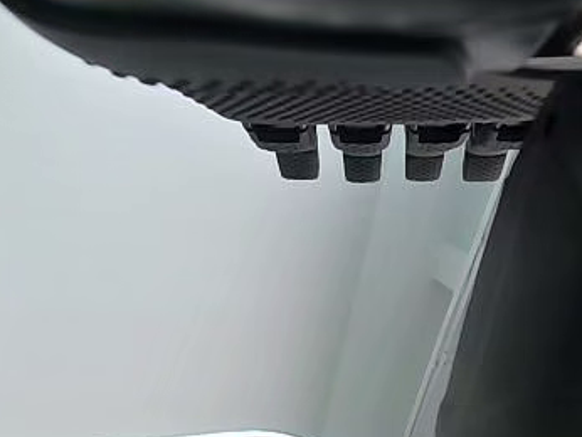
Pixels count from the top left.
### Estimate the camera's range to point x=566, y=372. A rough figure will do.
Roughly 5 centimeters

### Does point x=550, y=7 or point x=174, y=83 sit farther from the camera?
Point x=174, y=83

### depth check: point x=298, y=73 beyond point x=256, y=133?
No

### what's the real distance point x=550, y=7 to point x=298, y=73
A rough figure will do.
Roughly 3 centimeters

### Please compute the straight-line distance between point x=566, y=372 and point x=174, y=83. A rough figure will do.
Roughly 6 centimeters

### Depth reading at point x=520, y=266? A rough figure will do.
Roughly 5 centimeters

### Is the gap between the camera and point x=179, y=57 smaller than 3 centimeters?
No

